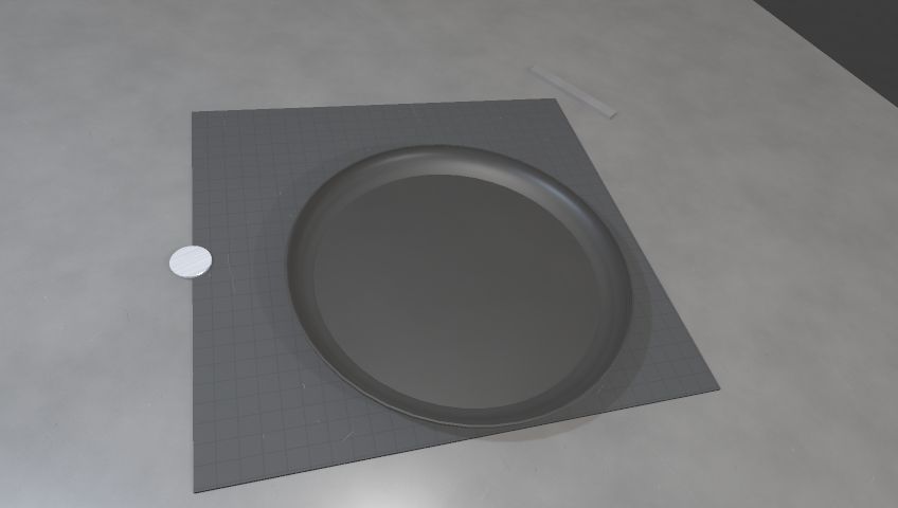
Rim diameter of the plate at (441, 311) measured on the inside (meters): 0.231 meters
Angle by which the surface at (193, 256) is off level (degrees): 0 degrees
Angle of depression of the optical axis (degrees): 50 degrees
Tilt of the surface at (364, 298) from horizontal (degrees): 0 degrees
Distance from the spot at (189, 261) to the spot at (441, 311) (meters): 0.167 meters
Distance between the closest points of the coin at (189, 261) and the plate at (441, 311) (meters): 0.051 meters
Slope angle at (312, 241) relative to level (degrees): 24 degrees
